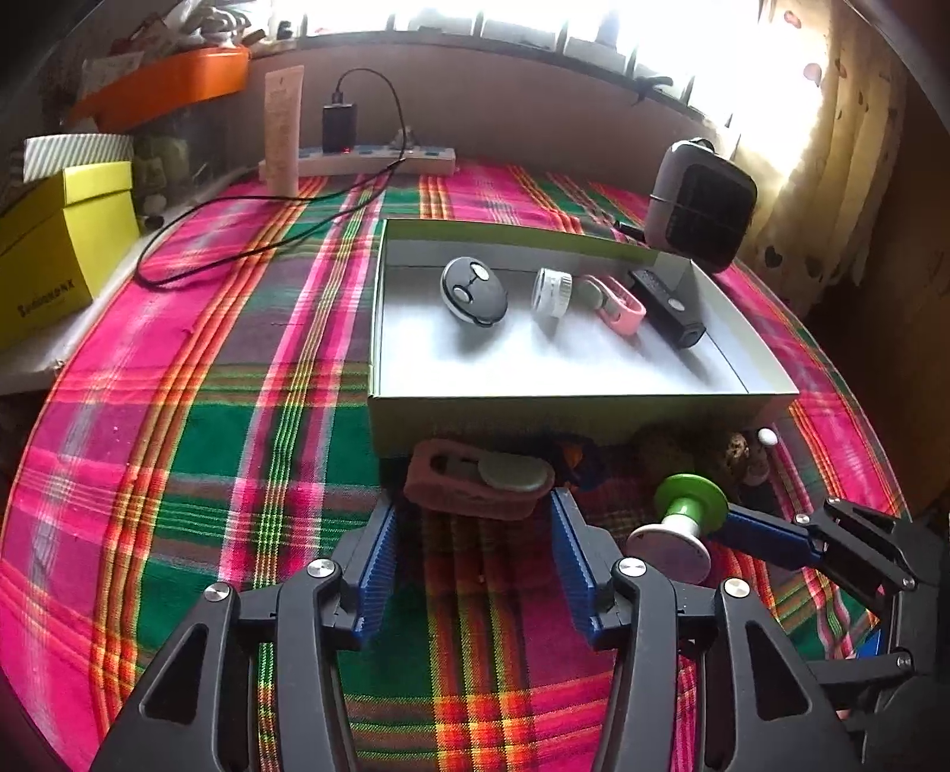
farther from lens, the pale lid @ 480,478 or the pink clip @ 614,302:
pink clip
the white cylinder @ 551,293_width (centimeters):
2.1
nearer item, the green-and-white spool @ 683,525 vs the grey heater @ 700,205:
green-and-white spool
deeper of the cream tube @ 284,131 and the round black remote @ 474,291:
cream tube
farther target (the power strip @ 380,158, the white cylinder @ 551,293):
power strip
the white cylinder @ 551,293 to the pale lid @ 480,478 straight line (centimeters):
12.0
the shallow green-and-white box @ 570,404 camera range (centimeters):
12.5
